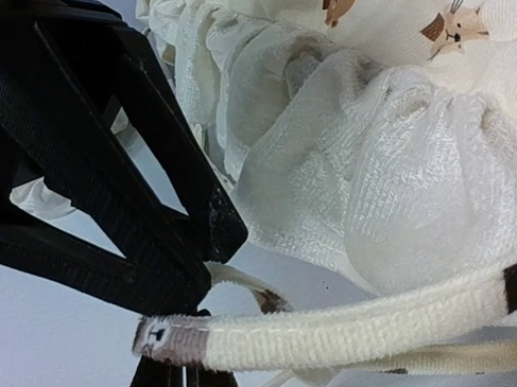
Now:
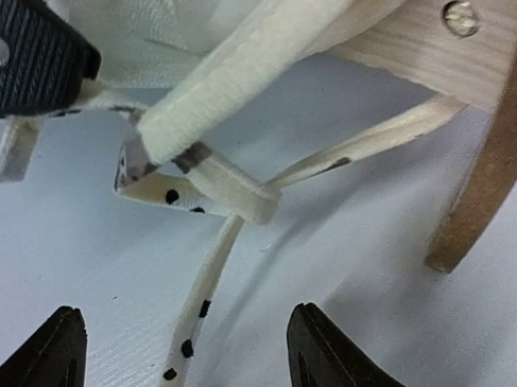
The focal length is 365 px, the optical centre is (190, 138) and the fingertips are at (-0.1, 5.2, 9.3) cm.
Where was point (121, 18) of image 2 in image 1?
[291, 187]
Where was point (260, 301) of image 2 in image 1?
out of view
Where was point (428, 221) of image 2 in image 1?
out of view
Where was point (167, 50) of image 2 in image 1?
[326, 231]
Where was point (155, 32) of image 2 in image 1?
[320, 212]
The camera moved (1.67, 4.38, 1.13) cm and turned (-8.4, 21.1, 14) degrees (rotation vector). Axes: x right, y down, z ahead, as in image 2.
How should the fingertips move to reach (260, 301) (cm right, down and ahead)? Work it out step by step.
Match in image 1: out of view, so can't triangulate
Estimated depth: about 13.7 cm
Right of the camera: about 2.9 cm
Down from the camera: about 6.7 cm
Offset = (right, down, depth) - fingertips = (2.9, 6.7, 13.7) - (-0.1, 5.2, 9.3) = (3.0, 1.5, 4.4) cm
Would the fingertips close on that exact spot? no
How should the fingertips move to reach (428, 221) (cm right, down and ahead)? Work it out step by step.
Match in image 1: out of view, so can't triangulate
Estimated depth: about 13.3 cm
Right of the camera: about 10.4 cm
Down from the camera: about 3.6 cm
Offset = (right, down, depth) - fingertips = (10.4, 3.6, 13.3) - (-0.1, 5.2, 9.3) = (10.5, -1.6, 4.0) cm
Would the fingertips close on that exact spot? no
